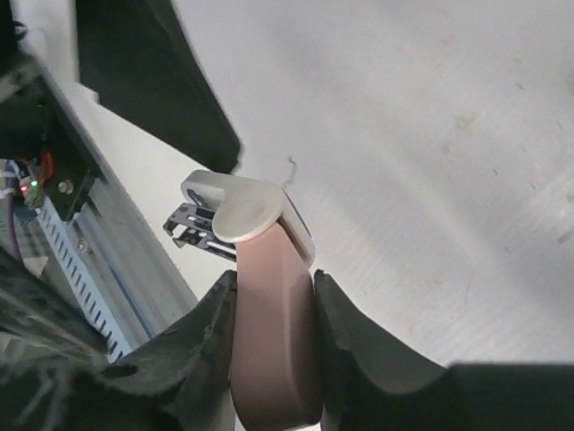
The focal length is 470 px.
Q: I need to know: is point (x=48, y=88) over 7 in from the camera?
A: yes
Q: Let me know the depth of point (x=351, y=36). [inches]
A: That's 10.1 in.
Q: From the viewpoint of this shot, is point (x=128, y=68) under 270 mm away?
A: yes
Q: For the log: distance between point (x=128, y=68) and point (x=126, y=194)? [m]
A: Around 0.225 m, point to point.
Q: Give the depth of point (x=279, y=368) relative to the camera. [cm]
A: 10.3 cm.
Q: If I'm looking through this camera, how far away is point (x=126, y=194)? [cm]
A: I'd estimate 38.5 cm.
